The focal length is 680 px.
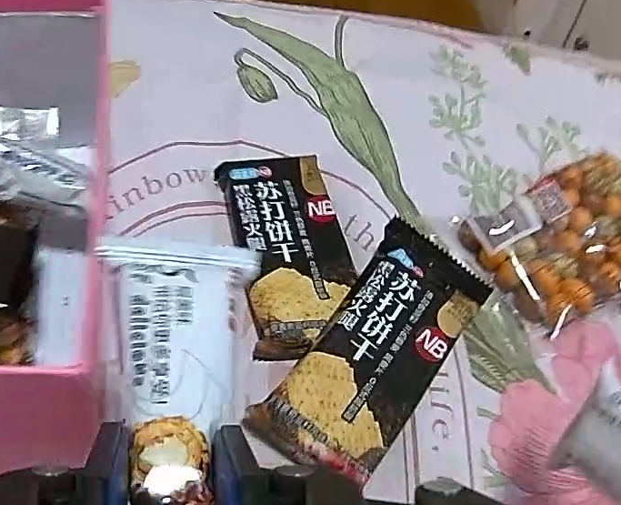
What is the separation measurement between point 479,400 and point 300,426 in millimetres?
97

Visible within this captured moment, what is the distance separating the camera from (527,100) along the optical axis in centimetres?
49.1

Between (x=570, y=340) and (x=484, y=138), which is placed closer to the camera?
(x=570, y=340)

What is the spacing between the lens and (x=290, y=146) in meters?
0.398

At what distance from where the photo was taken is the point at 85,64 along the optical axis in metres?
0.320

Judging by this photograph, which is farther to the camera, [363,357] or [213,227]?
[213,227]

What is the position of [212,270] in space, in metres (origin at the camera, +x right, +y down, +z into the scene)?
(-0.025, 0.005, 0.174)

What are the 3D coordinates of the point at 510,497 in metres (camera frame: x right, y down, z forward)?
(0.096, 0.108, 0.288)

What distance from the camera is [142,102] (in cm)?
40.4

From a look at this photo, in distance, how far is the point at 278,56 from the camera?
1.510 ft

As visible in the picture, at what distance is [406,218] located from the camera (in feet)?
1.240

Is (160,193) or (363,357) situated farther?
(160,193)

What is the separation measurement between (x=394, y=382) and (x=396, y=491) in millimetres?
48

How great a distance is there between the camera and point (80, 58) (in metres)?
0.317

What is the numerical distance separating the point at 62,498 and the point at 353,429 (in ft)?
0.635

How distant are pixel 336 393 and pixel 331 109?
208 millimetres

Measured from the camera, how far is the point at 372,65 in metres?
0.478

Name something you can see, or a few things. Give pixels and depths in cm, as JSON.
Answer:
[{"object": "white snack bar packet", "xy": [175, 339], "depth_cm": 16.2}]
